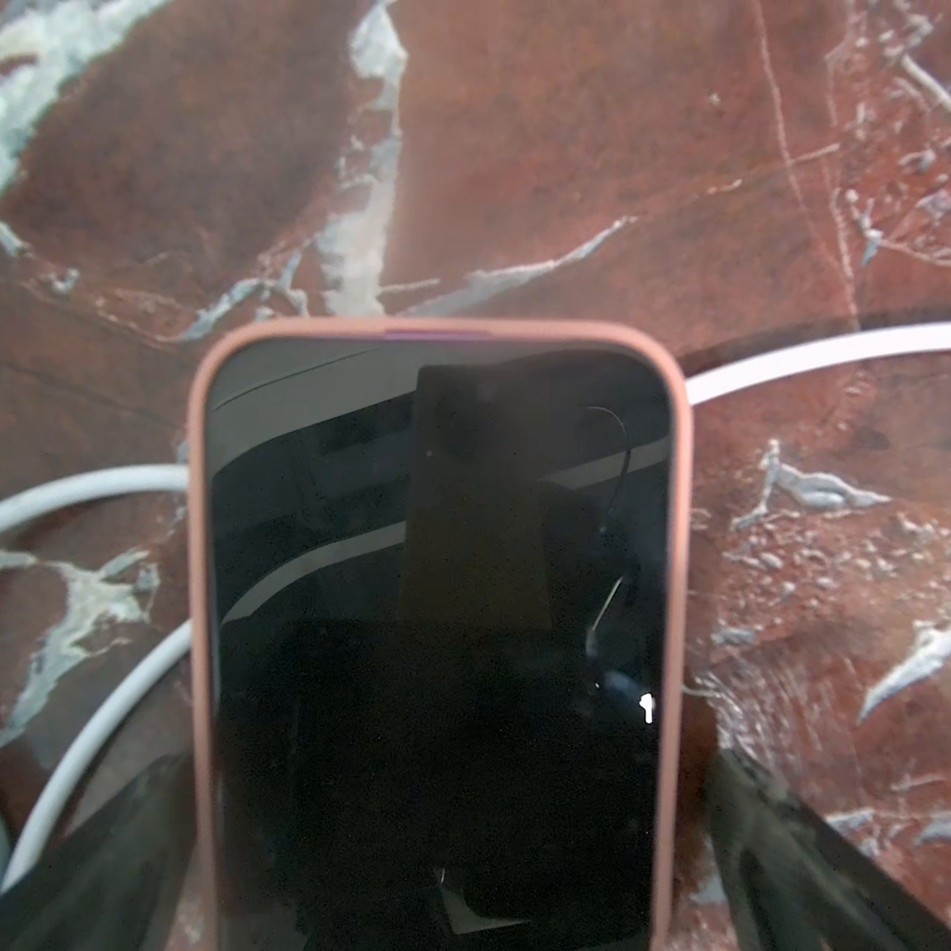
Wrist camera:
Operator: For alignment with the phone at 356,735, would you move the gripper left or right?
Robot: Pretty sure it's left.
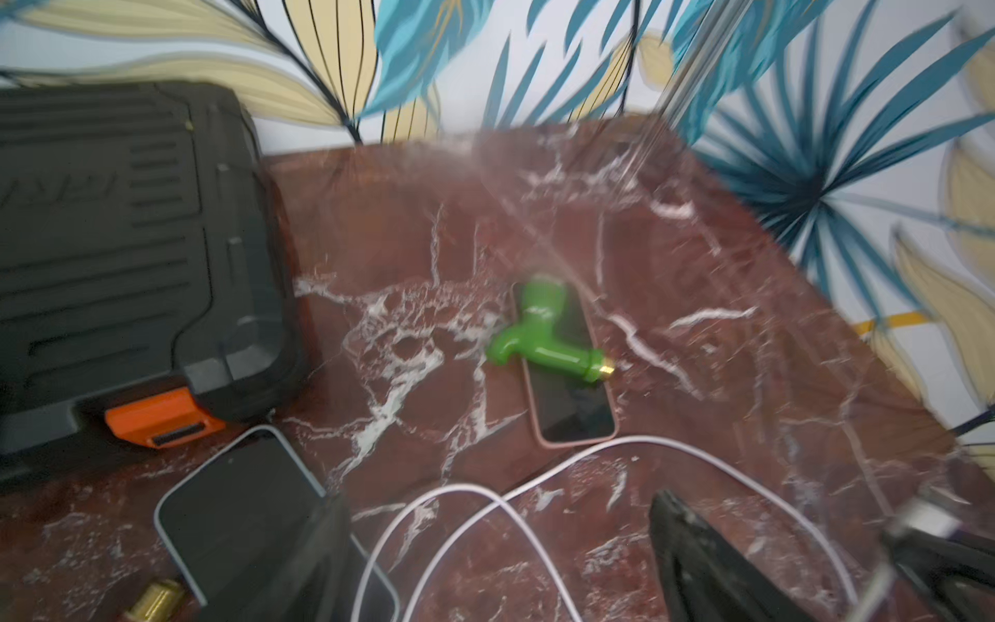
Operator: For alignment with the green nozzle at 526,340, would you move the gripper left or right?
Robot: Pretty sure it's right.
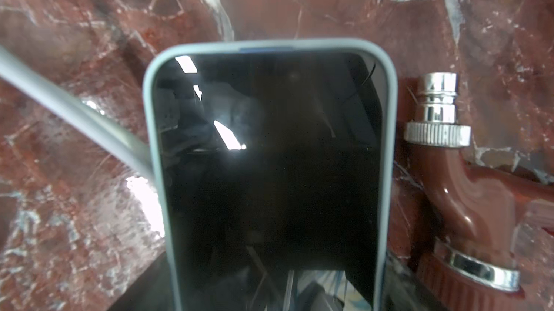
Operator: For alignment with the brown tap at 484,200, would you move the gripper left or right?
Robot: Pretty sure it's right.
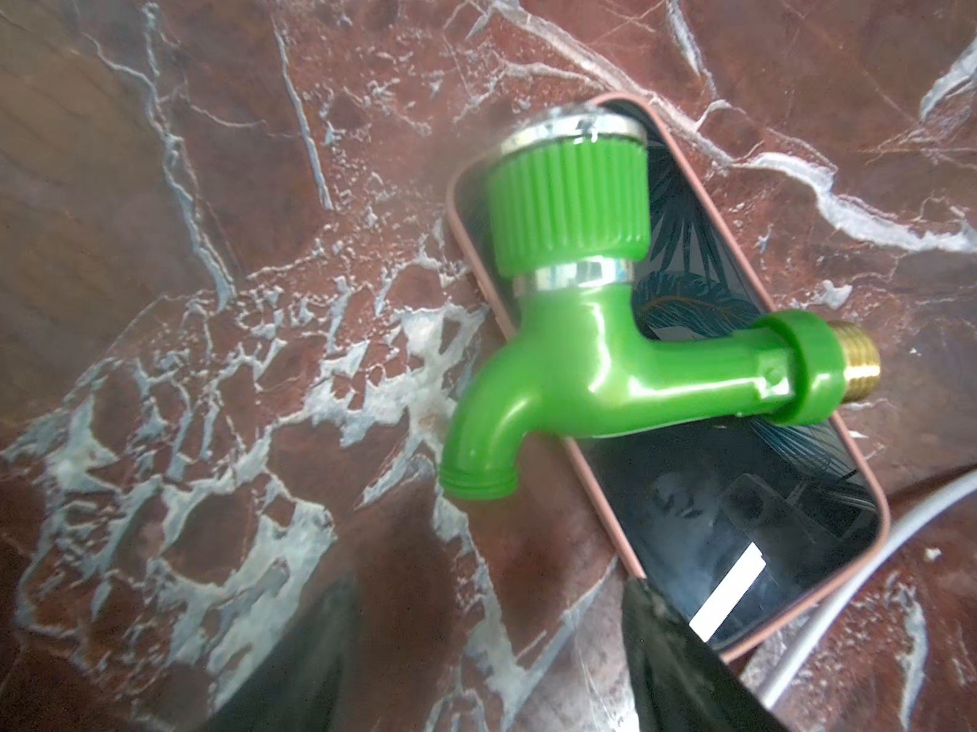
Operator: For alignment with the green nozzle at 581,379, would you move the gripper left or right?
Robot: Pretty sure it's right.
